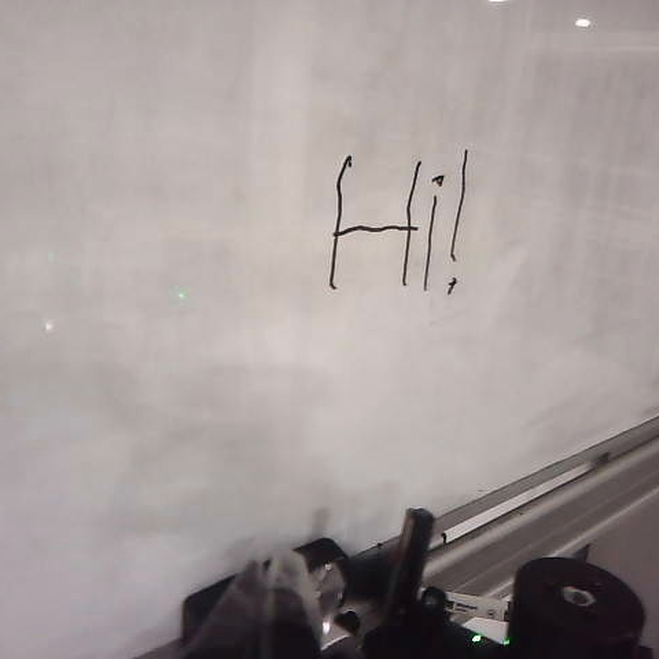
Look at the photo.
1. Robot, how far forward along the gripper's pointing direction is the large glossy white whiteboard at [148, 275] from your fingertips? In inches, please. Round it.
10 inches
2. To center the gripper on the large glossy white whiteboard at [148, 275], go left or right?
left
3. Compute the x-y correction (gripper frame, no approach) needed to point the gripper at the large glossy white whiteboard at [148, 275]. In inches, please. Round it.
left 3 inches and down 2 inches
